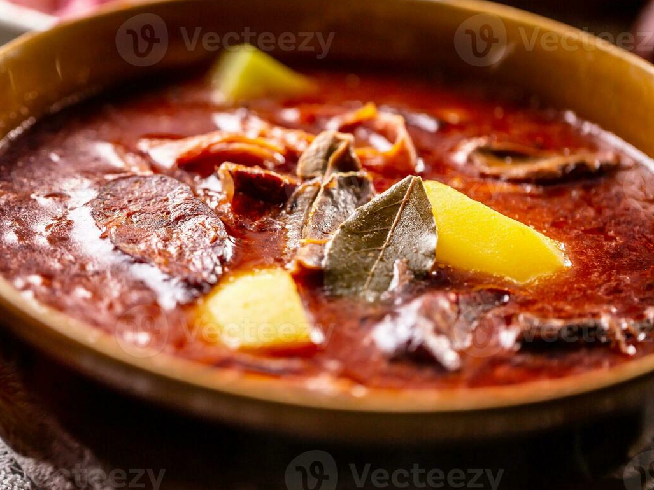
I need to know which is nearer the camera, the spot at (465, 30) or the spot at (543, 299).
the spot at (543, 299)
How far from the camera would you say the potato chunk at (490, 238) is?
around 27.5 cm
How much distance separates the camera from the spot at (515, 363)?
around 25.2 cm
